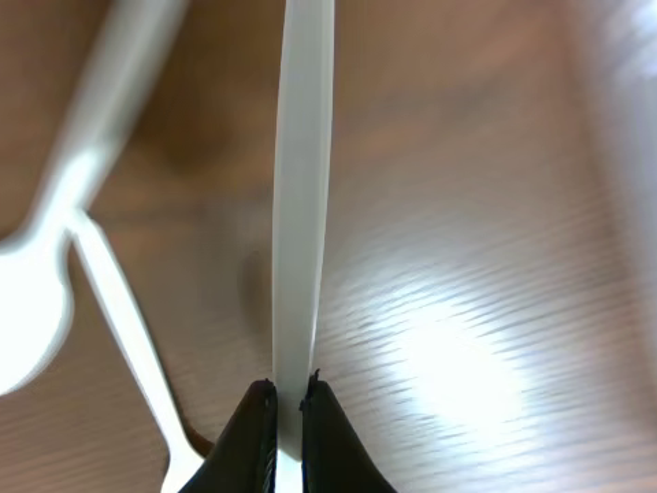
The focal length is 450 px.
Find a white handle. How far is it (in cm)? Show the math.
Location: (141, 22)
Edges: (74, 101), (131, 125)
Size in the image = √((131 − 74)² + (125 − 101)²) = 62 px
Physical size ≈ 2.0 cm
Depth = focal length × physical size / size in the image = 450 × 2.0 / 62 = 14.5 cm
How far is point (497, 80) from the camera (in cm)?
13.9
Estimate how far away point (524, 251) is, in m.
0.16
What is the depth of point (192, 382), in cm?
17.8
